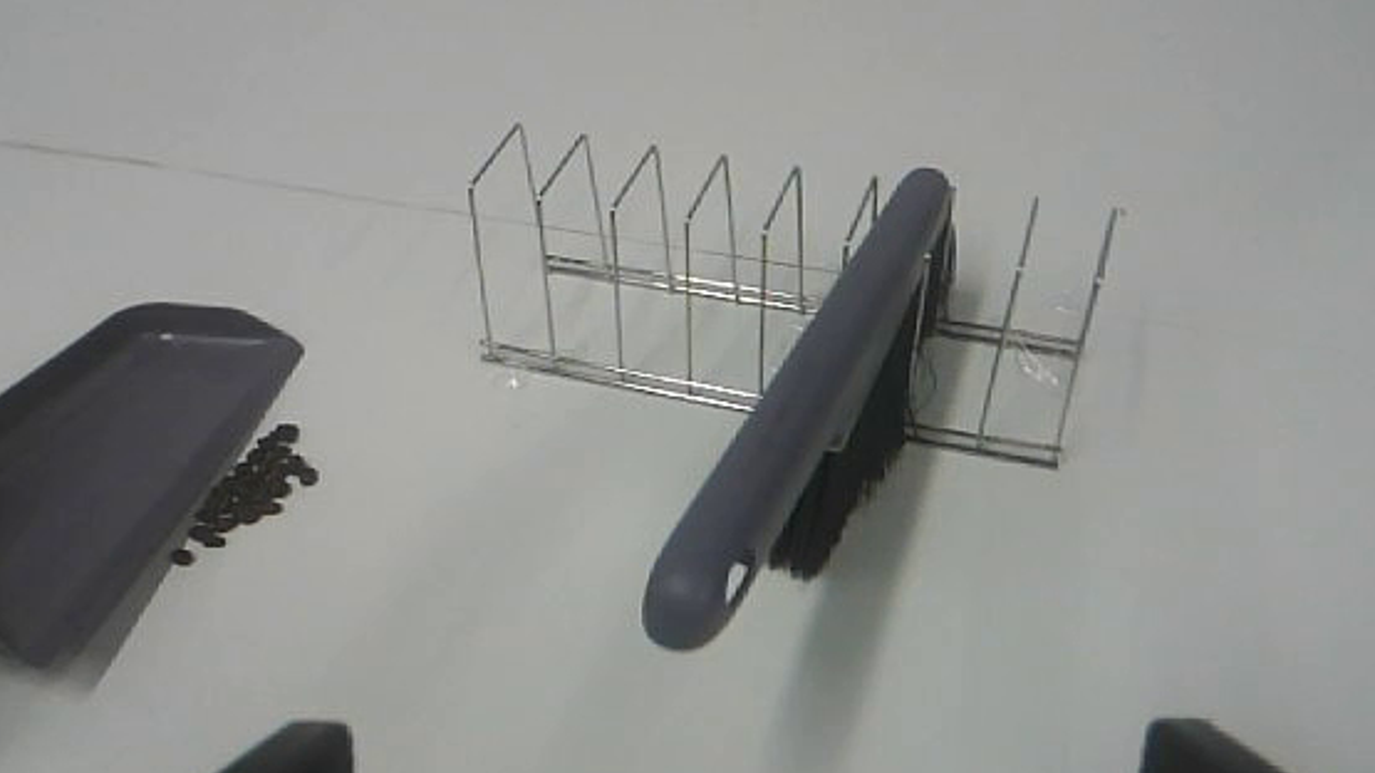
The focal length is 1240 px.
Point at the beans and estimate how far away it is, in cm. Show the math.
Position in the image: (248, 481)
Endpoints: (176, 550), (298, 452)
Apparent span = √((298 − 176)² + (550 − 452)²) = 156 px
Physical span ≈ 7.0 cm
Distance = focal length × physical span ÷ apparent span = 1240 × 7.0 ÷ 156 = 55.6 cm
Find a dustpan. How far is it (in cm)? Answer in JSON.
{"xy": [100, 444], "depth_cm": 59.9}
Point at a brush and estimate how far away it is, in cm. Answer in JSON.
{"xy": [806, 407], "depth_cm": 45.1}
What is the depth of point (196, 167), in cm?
75.3
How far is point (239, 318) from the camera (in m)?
0.653
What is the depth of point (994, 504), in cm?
58.2
